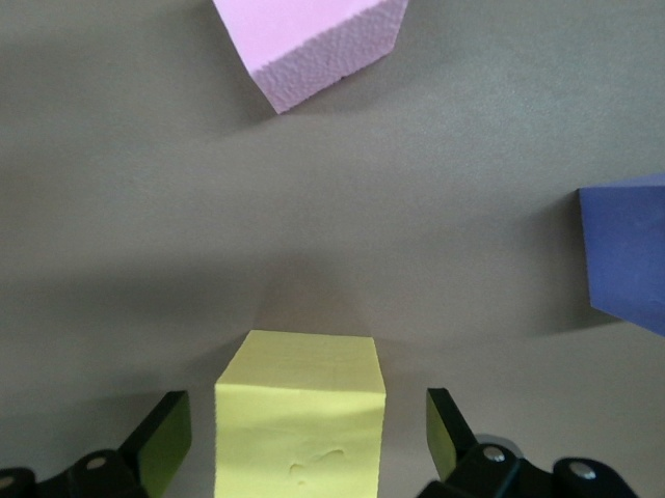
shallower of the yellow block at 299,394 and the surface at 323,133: The yellow block at 299,394
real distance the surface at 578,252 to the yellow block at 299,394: 14.9 cm
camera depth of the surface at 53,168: 19.3 cm
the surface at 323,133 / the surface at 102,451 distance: 14.9 cm
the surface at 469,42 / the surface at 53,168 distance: 20.6 cm
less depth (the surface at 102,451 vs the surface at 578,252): The surface at 102,451
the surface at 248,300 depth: 20.0 cm
